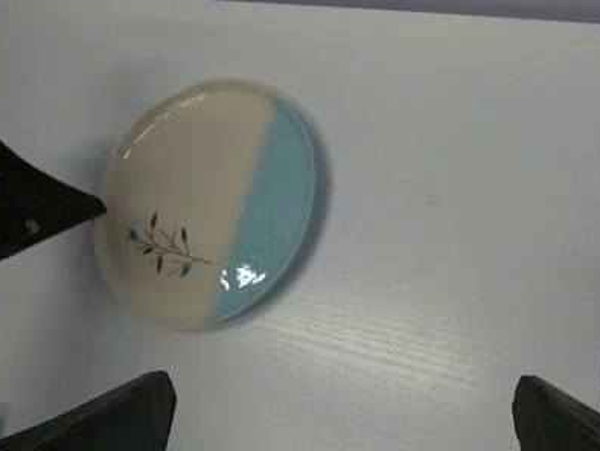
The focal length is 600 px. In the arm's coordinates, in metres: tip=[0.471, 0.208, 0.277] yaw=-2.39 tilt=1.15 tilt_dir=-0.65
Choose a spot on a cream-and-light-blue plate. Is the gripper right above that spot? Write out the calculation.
Cream-and-light-blue plate: at (209, 183)
Going straight down, the gripper lands at: (494, 434)
Gap right in the image ≈ -0.215 m
Gap up in the image ≈ 0.199 m
Image right, in the arm's axes = (cos(yaw), sin(yaw)) = (cos(-2.39), sin(-2.39)) = (-0.731, -0.683)
Image up, in the arm's axes = (-sin(yaw), cos(yaw)) = (0.683, -0.731)
Move = gap right · image right + gap up · image up = -0.215 · (-0.731, -0.683) + 0.199 · (0.683, -0.731) = (0.293, 0.001) m
Target = tip + move = (0.471, 0.208) + (0.293, 0.001) = (0.764, 0.209) m
Distance to move = √(0.293² + 0.001²) = 0.293 m
Lined up (within 0.02 m)? 0.293 ≥ 0.02, so no
